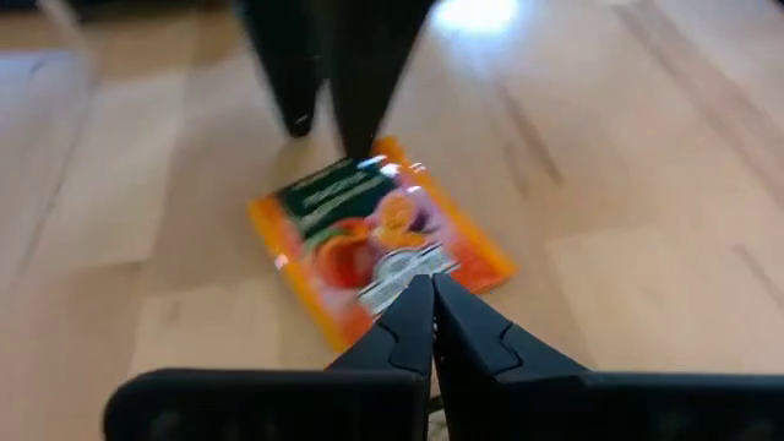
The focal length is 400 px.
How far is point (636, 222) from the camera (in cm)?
14.4
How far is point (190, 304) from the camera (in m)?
0.133
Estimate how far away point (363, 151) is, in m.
0.148
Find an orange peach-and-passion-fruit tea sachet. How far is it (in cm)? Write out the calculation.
Pixel: (360, 227)
Edges: (290, 284), (453, 205)
Size in the image = sqrt((453 - 290)**2 + (284 - 205)**2) = 181 px
Physical size ~ 6.5 cm
Distance = focal length * physical size / size in the image = 400 * 6.5 / 181 = 14.4 cm
